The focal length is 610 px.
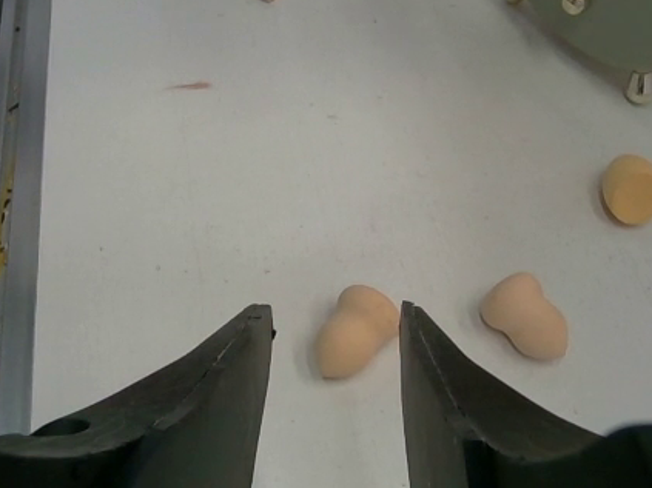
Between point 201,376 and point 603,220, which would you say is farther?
point 603,220

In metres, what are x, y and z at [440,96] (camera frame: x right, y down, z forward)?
(0.092, -0.119, 0.484)

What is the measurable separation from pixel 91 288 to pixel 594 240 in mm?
334

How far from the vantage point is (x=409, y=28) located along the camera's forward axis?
52.8 cm

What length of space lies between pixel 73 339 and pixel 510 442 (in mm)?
323

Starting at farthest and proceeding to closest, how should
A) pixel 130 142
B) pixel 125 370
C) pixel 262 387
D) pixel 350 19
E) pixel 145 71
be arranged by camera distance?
pixel 350 19, pixel 145 71, pixel 130 142, pixel 125 370, pixel 262 387

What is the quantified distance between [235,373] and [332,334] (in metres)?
0.223

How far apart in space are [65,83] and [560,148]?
14.86 inches

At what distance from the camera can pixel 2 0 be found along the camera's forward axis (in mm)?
517

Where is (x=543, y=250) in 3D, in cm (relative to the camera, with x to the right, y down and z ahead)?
(15.0, 0.4, 40.9)

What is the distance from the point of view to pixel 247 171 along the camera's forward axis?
1.390ft

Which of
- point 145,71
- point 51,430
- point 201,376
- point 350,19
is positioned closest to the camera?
point 51,430

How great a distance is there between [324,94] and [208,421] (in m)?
0.408

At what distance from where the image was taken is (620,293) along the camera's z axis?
1.294 feet

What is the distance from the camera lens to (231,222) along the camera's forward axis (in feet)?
1.307

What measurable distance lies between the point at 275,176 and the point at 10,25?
26.7cm

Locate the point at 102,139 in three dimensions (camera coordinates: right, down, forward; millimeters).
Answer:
(-155, -73, 428)

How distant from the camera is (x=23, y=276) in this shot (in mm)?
367

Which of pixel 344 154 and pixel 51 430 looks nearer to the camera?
pixel 51 430

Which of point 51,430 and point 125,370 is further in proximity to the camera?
point 125,370

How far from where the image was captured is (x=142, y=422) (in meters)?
0.078

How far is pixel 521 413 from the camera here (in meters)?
0.081

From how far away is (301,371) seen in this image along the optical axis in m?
0.345
